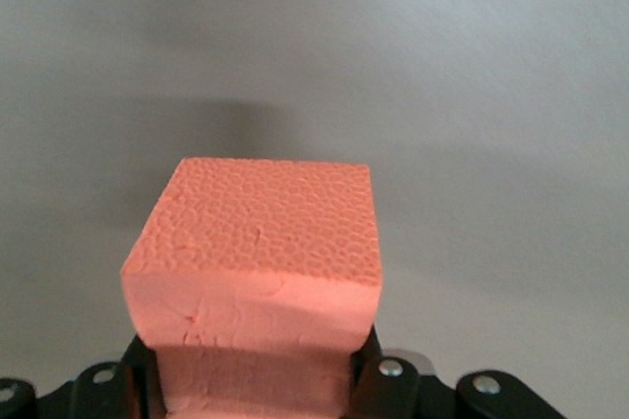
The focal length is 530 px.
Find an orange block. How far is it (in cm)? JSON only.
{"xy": [252, 268], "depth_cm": 12.2}
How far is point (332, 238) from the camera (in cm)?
13.4
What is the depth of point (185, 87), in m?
0.264
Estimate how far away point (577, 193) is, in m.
0.265
